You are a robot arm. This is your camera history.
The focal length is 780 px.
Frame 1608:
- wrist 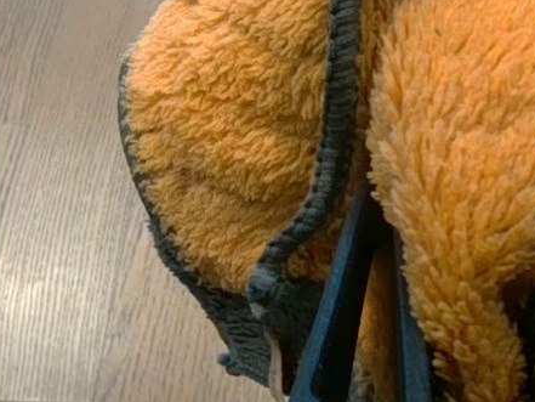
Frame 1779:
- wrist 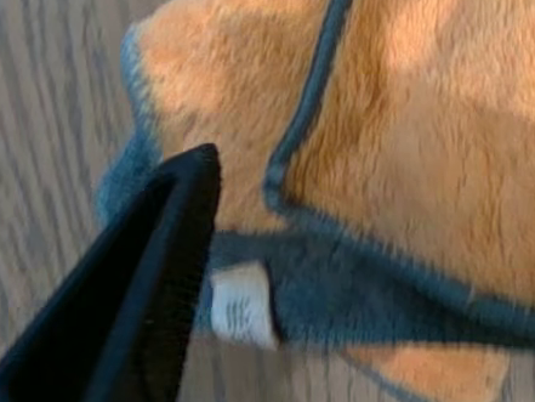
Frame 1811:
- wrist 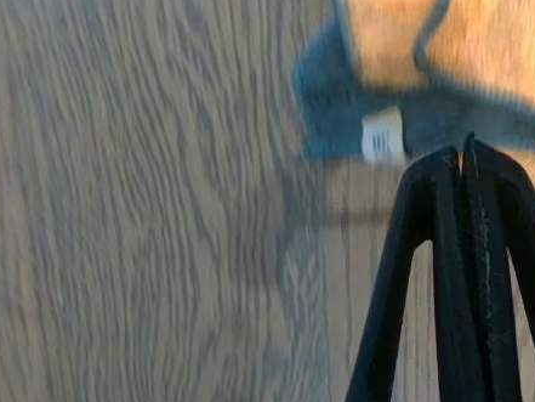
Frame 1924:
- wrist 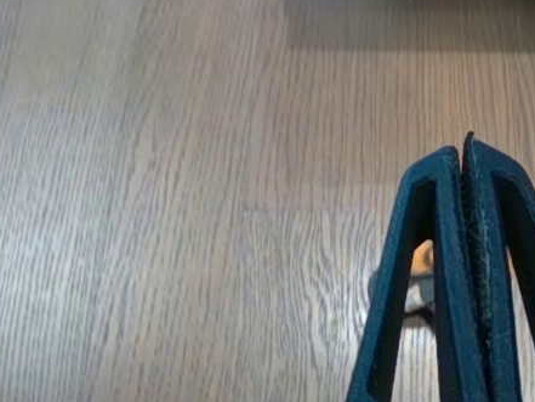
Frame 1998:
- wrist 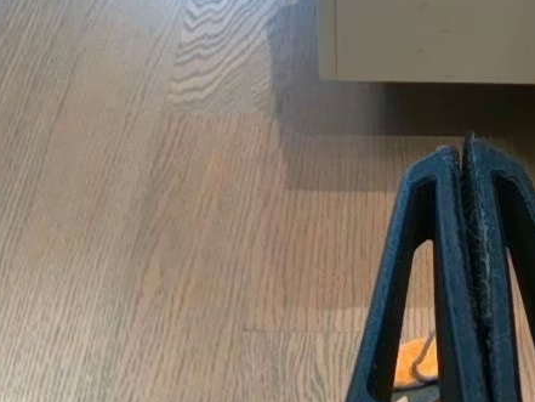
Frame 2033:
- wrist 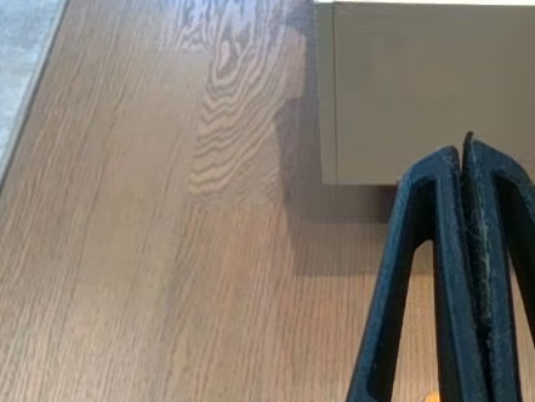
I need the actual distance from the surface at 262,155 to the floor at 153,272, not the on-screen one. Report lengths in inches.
about 9.8 inches
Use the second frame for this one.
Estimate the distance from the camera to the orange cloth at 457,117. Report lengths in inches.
about 6.0 inches
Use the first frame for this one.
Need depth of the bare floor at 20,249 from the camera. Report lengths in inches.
about 32.3 inches
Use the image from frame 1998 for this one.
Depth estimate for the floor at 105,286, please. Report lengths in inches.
about 34.4 inches
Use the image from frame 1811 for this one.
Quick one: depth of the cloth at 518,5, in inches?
about 10.4 inches
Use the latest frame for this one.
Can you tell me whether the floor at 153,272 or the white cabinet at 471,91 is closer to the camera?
the white cabinet
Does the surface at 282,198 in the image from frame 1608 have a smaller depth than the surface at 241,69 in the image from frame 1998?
yes
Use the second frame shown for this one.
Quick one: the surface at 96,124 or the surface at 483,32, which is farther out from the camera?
the surface at 96,124
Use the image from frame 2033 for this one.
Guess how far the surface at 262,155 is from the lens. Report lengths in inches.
about 47.5 inches
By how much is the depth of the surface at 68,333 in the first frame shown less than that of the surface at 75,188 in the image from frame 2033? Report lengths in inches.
16.6 inches
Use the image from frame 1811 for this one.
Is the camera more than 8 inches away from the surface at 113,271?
yes
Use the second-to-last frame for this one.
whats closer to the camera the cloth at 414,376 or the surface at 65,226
the cloth at 414,376
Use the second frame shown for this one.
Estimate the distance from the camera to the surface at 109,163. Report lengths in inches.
about 8.6 inches
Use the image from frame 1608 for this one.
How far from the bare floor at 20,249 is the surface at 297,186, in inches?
about 29.0 inches
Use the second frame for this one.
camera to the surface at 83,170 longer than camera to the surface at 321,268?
yes
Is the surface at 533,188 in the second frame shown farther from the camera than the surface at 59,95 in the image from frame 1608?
no
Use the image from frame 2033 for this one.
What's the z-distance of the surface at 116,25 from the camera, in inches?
about 55.3 inches
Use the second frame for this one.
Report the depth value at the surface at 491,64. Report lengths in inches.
about 5.8 inches
